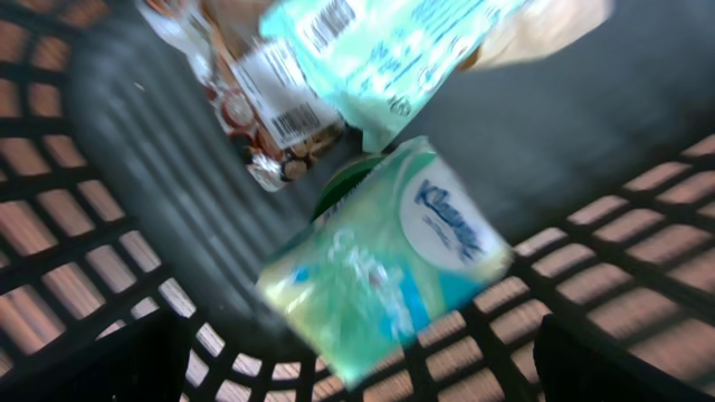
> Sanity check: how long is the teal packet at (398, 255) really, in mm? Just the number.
73
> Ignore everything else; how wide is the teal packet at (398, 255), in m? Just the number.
0.050
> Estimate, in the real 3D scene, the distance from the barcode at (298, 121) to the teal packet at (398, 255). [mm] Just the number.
103
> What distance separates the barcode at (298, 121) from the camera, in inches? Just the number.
7.4
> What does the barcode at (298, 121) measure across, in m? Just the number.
0.014
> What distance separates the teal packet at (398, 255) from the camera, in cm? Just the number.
11.6
